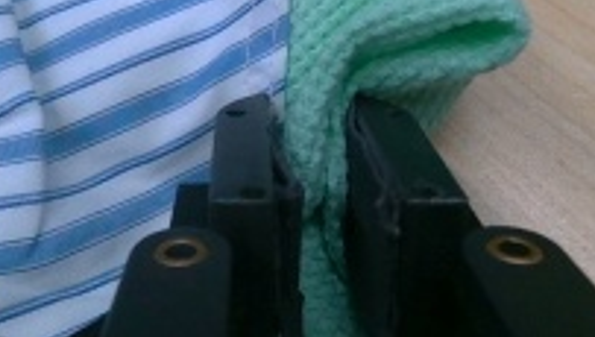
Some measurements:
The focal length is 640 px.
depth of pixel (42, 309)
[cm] About 9.0 centimetres
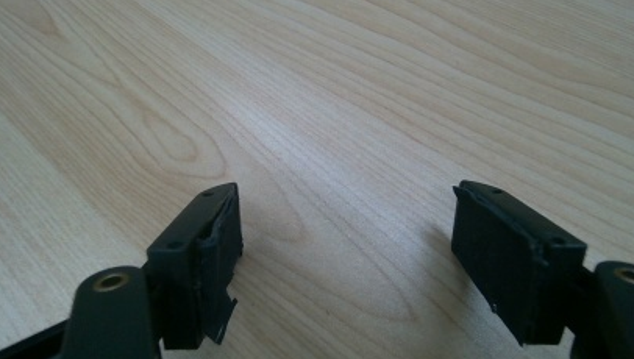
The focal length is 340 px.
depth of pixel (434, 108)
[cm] About 13.5 centimetres
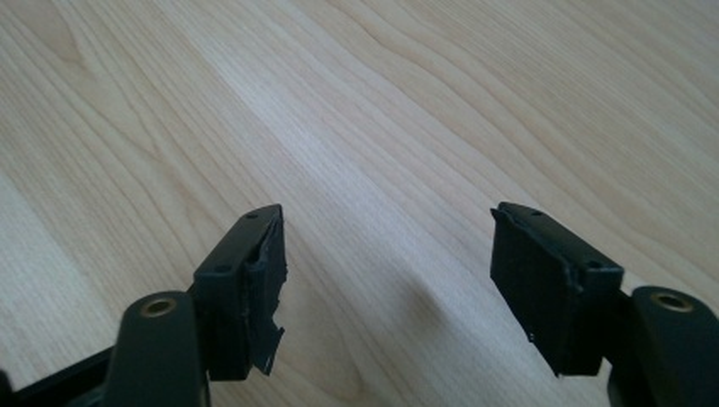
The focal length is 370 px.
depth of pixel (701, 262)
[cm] About 15.0 centimetres
